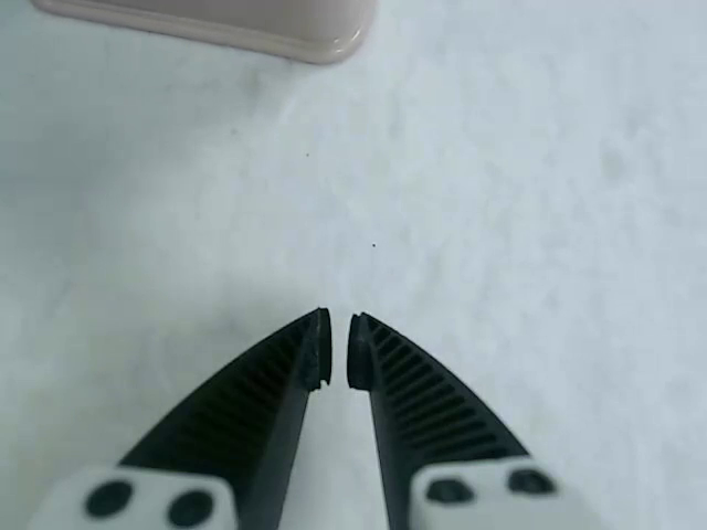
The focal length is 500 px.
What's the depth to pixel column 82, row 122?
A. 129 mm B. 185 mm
B
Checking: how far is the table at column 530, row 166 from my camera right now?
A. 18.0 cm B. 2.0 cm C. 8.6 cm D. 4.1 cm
A
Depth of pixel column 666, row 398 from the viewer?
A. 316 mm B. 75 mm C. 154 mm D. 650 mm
C
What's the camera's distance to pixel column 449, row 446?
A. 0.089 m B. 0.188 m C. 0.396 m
A
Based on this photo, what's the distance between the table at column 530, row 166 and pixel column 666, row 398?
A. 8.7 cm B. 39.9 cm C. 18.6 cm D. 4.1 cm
A
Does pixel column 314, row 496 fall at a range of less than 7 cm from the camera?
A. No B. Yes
A
